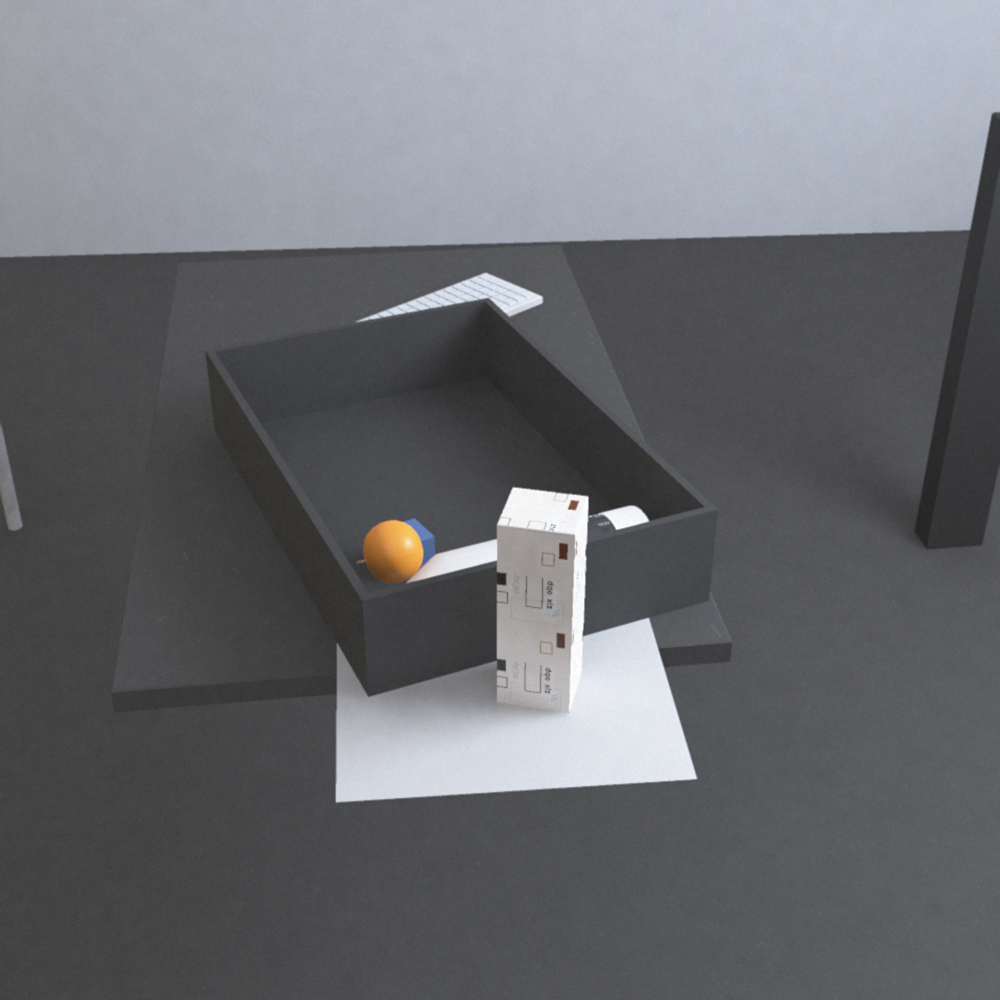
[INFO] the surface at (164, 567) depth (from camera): 1.6 m
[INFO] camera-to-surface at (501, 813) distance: 2.3 m
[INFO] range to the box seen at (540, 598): 1.4 m
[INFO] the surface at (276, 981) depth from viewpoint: 2.0 m
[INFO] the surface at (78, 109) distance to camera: 4.0 m
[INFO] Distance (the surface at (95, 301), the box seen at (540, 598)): 2.9 m
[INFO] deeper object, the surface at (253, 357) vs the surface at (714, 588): the surface at (714, 588)
